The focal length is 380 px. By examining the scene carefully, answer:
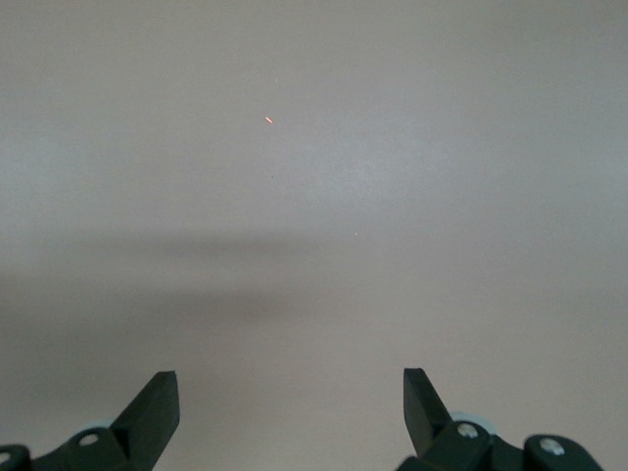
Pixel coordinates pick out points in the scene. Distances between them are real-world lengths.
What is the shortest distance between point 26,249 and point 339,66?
497mm

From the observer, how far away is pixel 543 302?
0.555m

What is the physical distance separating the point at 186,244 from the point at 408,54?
399mm

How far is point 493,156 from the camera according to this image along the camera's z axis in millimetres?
532

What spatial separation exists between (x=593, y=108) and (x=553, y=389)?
41.4cm

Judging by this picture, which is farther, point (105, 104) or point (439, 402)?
point (105, 104)

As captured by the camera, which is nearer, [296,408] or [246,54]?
[246,54]

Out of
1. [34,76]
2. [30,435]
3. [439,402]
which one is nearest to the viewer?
[439,402]

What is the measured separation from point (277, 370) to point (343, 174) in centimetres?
29.6

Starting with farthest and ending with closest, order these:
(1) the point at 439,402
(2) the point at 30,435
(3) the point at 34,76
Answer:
(2) the point at 30,435 > (3) the point at 34,76 > (1) the point at 439,402

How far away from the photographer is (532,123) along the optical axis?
52.8cm

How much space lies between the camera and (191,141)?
1.697 feet

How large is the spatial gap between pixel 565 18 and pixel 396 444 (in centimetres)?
65.1

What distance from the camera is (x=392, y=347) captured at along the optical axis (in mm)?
555

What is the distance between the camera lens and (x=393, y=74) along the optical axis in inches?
20.32

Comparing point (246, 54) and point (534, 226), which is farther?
point (534, 226)

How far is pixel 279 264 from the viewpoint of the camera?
538 millimetres

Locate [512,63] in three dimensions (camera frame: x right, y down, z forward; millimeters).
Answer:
(273, -235, 519)

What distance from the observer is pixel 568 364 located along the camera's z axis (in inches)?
22.31

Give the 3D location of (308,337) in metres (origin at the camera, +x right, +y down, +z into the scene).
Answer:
(-0.009, 0.147, 0.550)

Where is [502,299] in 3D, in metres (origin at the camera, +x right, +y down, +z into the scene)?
(0.276, 0.093, 0.553)

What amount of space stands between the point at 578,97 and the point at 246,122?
461 millimetres

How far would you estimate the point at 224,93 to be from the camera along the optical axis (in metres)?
0.512
